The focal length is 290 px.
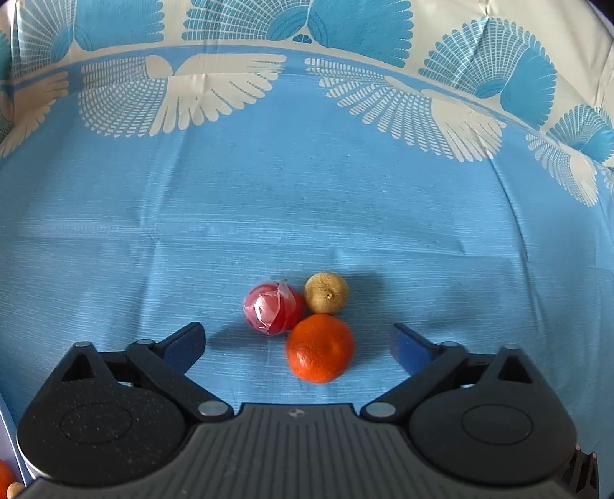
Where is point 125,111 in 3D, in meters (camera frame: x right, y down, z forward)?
(-0.180, -0.150, 0.228)

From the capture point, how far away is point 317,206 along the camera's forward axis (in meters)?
0.198

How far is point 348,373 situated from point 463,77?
1.289 feet

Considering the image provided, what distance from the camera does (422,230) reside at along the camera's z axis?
7.81 inches

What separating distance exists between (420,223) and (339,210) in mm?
64

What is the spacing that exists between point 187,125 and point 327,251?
0.169 m

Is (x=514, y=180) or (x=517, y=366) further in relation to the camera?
(x=514, y=180)

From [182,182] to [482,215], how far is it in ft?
0.821

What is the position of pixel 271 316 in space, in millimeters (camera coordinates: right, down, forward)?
(-14, 31, 145)

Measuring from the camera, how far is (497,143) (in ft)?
0.881

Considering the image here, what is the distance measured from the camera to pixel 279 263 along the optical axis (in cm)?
17.7

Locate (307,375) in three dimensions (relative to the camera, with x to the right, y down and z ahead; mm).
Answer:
(4, 59, 133)

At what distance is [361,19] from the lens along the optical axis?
240mm

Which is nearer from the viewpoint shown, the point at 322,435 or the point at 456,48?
the point at 322,435

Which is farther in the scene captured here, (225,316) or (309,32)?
(309,32)

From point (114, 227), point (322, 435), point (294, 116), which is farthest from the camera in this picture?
point (294, 116)

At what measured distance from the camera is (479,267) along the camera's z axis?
19.0 cm

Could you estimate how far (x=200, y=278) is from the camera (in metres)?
0.167

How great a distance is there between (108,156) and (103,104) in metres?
0.099

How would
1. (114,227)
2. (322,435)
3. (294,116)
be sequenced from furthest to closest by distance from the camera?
(294,116)
(114,227)
(322,435)

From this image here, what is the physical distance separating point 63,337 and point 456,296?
0.271 meters

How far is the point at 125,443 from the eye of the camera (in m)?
0.042

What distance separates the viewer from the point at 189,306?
0.159 meters
